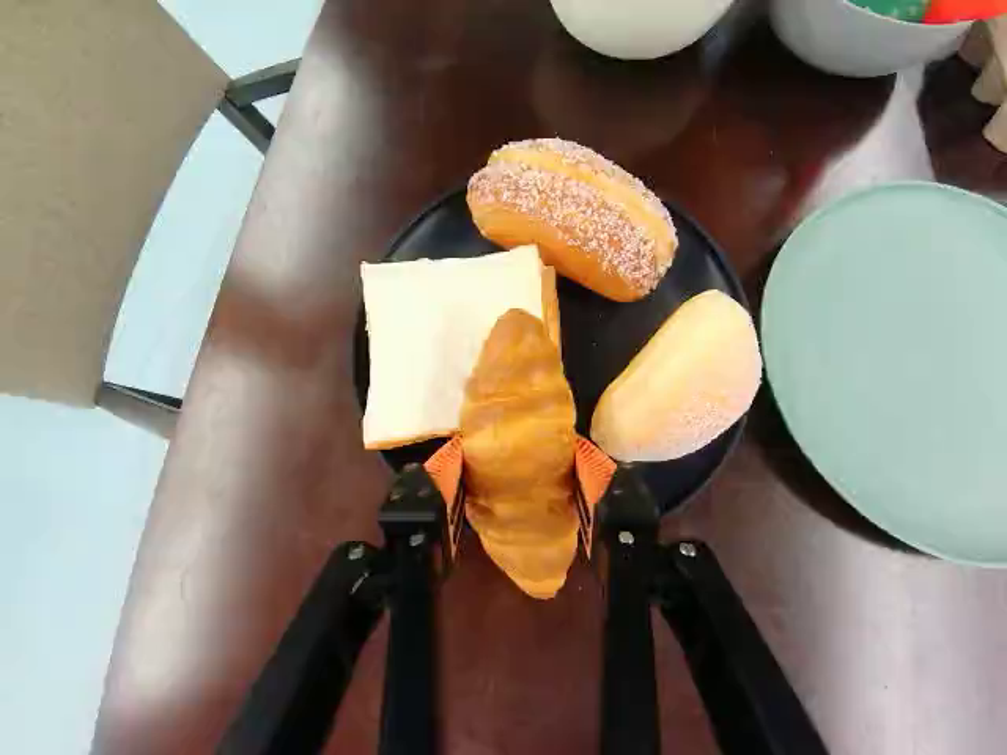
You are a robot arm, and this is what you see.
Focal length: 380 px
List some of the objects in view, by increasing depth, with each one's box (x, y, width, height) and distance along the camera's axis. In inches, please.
- yellow bread bun: [459, 310, 120, 289], 6.5 in
- sugar-coated bread roll: [590, 289, 172, 172], 7.6 in
- sugar-coated bread roll: [467, 138, 210, 164], 8.3 in
- white bread slice: [360, 245, 189, 203], 8.6 in
- light green plate: [762, 182, 245, 384], 9.8 in
- black plate: [354, 189, 393, 324], 10.1 in
- white bowl: [771, 0, 198, 77], 10.4 in
- white bowl: [551, 0, 182, 60], 10.7 in

